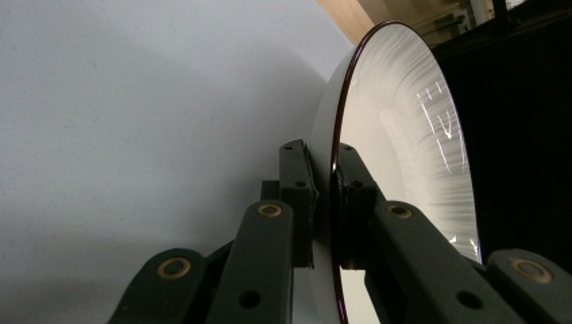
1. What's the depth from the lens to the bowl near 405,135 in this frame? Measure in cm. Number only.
19.5
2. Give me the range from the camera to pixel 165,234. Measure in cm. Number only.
9.9
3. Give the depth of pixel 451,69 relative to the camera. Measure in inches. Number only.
50.3
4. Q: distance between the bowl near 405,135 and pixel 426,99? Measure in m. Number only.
0.026
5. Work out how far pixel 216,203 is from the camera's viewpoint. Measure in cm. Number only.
11.7
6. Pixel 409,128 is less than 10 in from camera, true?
Yes
